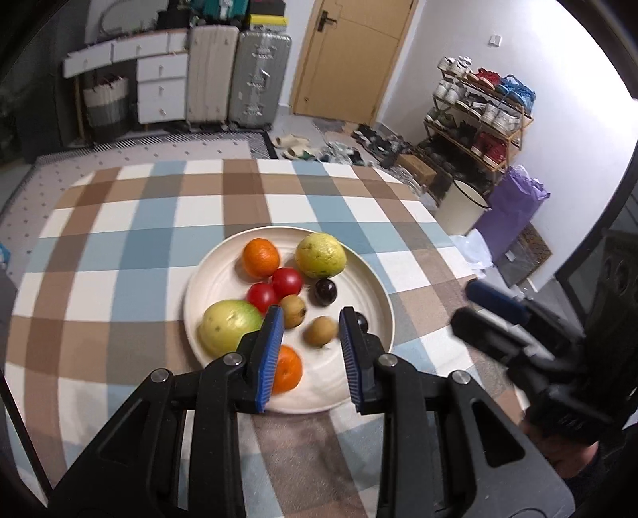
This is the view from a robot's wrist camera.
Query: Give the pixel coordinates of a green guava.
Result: <229, 327>
